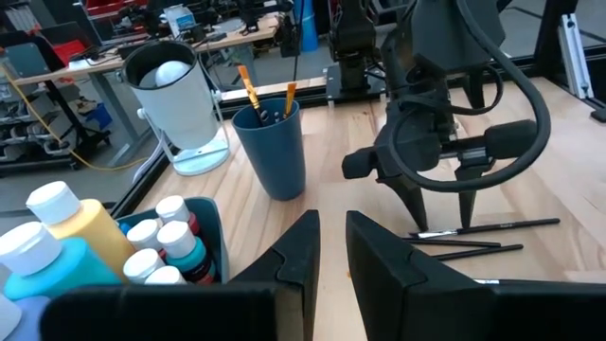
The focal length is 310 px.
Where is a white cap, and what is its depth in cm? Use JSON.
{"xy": [30, 247], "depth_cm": 18.8}
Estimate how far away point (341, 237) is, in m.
0.358
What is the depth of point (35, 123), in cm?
232.1
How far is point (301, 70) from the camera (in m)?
3.485
